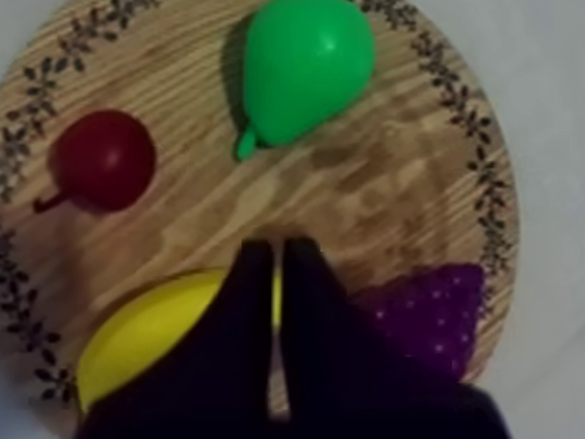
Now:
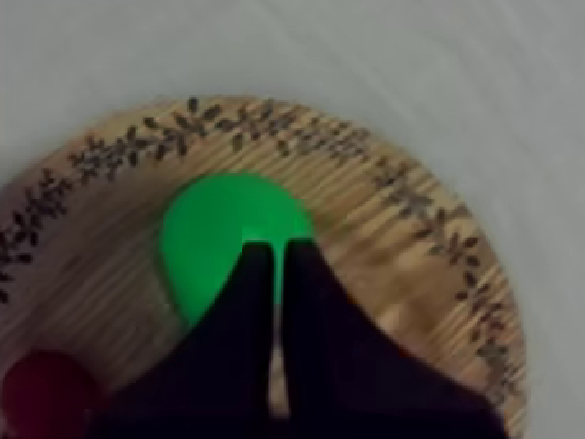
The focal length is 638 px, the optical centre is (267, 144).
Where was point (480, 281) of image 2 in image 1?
[488, 158]
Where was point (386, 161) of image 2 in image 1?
[427, 36]
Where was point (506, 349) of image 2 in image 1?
[503, 225]
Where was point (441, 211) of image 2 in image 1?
[464, 88]
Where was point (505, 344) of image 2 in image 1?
[502, 220]
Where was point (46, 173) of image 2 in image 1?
out of view
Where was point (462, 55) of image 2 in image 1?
out of view
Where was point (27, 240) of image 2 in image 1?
[118, 16]
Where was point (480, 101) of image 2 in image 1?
[503, 22]
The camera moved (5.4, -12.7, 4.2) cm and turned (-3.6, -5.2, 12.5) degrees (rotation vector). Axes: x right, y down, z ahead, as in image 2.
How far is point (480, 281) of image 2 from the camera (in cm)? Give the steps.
Match in image 1: (488, 158)
Lens distortion: too large to triangulate
Depth: about 33.7 cm
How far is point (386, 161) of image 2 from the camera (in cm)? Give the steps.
Match in image 1: (427, 36)
Lens distortion: too large to triangulate
Depth: about 34.2 cm
